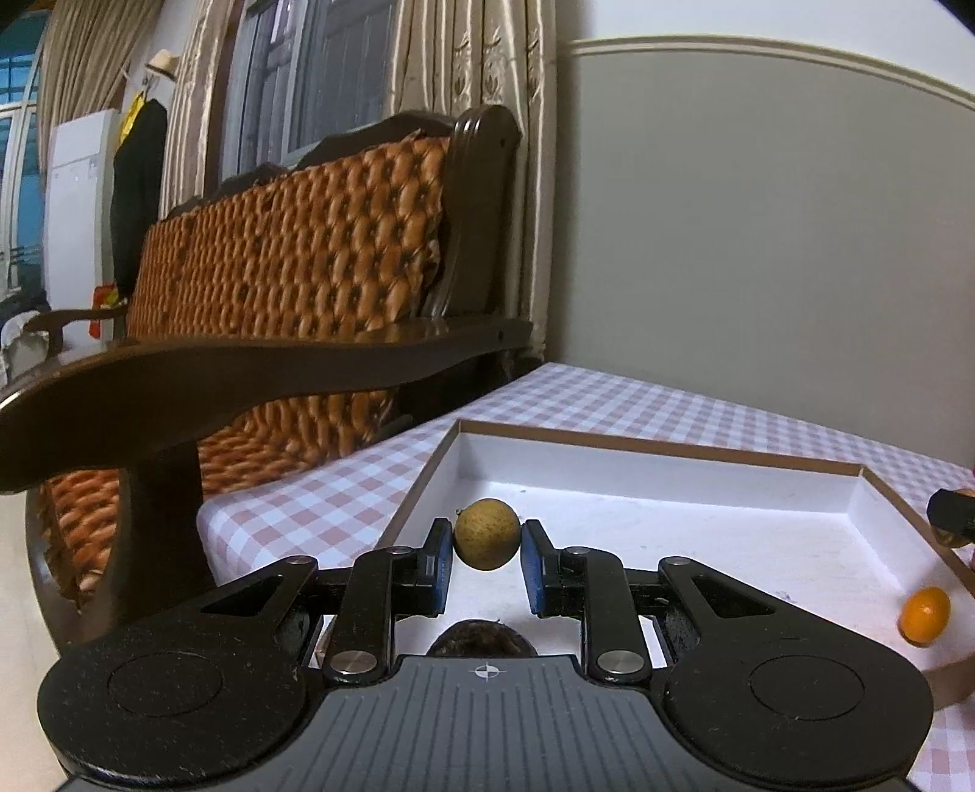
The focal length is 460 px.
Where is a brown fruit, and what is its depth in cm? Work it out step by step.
Pixel: (489, 529)
Opposite edges: (487, 498), (487, 570)
Size in the image = 570 - 498 = 72 px
True size ≈ 2.3 cm
Depth = focal length * true size / size in the image = 460 * 2.3 / 72 = 14.7 cm
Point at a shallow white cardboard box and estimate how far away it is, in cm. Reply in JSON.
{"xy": [817, 534], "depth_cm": 25.9}
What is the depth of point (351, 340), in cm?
39.4
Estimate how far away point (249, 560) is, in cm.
22.9
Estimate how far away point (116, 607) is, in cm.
25.4
